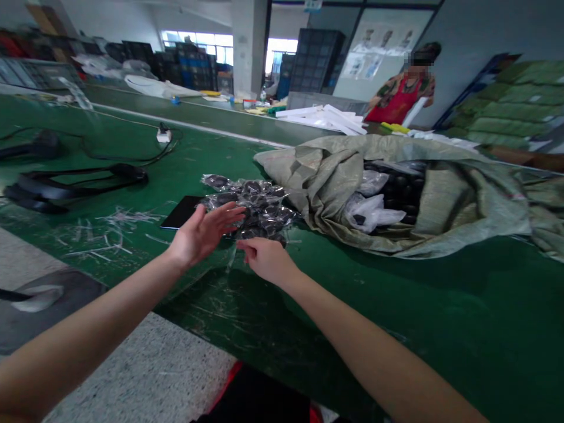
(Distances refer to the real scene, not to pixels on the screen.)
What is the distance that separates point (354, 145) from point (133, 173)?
75.0 centimetres

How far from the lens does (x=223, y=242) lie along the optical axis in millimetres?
414

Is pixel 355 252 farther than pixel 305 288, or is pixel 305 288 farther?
pixel 355 252

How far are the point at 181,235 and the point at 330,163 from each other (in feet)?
1.544

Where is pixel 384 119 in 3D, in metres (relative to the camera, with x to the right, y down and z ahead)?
(1.058, -1.273, 2.001)

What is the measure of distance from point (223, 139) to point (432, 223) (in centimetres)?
107.3

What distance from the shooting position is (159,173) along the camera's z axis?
0.626 m

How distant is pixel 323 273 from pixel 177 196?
0.494 metres

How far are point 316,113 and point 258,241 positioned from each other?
1.531m

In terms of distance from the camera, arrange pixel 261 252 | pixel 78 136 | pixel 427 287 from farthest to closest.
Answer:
1. pixel 78 136
2. pixel 427 287
3. pixel 261 252

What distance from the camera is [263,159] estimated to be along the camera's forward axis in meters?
0.742

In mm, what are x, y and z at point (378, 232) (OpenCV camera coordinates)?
(251, 74, 498)

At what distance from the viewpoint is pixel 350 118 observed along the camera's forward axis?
132.9 cm

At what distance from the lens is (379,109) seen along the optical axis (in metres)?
2.023

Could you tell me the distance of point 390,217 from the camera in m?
0.482

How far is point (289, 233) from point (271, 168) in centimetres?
34.1

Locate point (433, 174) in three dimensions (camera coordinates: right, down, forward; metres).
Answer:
(0.476, -0.155, 0.613)

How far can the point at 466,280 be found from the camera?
458 millimetres

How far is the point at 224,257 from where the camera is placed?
385mm

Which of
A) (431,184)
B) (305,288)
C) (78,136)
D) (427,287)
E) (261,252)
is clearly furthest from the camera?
(78,136)

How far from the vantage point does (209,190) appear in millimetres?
617

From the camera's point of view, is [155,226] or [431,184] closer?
[155,226]

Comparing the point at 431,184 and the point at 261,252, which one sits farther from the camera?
the point at 431,184
